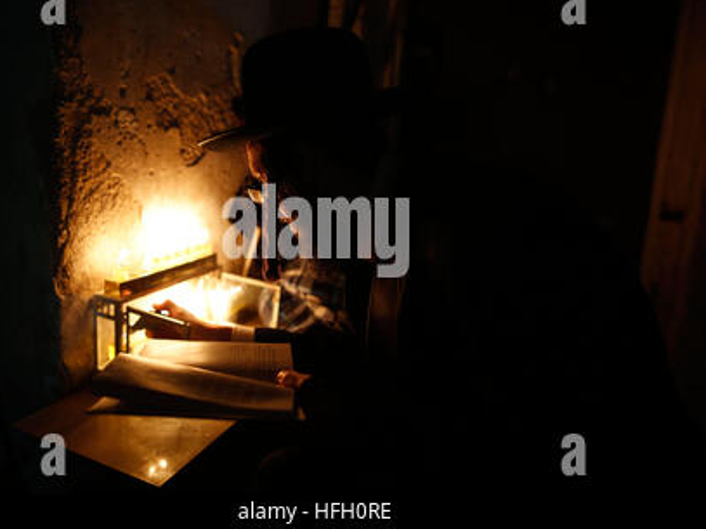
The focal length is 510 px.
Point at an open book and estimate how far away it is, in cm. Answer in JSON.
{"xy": [198, 380], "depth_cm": 88.4}
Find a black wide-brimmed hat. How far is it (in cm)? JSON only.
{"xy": [304, 87], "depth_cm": 94.3}
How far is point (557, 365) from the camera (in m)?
0.625
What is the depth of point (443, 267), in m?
0.683
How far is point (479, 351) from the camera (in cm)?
64.2
